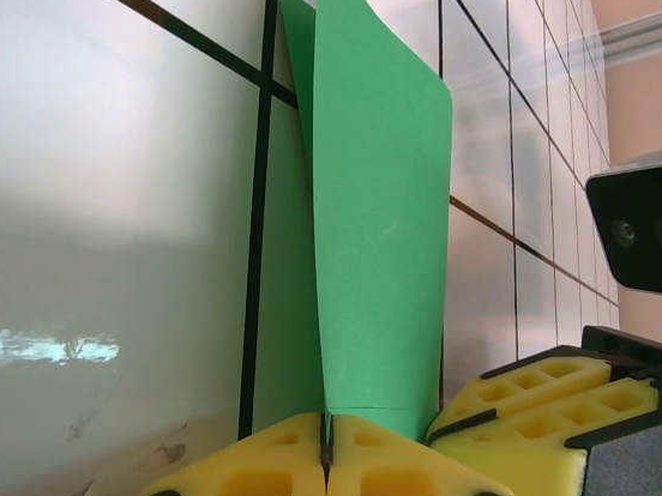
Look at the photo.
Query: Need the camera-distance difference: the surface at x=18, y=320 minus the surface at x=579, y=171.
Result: -40.4 cm.
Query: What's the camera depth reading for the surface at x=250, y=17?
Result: 11.1 cm.
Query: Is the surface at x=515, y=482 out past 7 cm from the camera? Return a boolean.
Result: True
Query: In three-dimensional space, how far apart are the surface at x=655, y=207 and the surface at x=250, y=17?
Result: 12.8 cm.
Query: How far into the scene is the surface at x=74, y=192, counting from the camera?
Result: 7.4 cm.
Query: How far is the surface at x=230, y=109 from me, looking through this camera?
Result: 10.3 cm.
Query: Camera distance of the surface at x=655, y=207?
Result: 14.4 cm.
